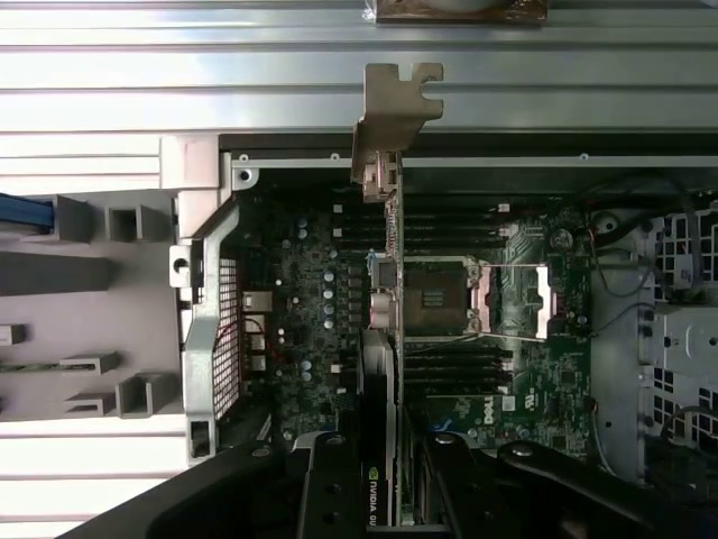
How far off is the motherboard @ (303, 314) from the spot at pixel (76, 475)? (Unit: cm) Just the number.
26.6
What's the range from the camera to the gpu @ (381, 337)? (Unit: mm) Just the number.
158
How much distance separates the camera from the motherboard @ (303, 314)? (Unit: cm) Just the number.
39.0
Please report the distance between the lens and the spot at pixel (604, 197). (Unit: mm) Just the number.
376
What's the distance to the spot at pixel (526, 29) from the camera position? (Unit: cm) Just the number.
41.0
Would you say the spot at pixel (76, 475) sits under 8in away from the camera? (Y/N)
N
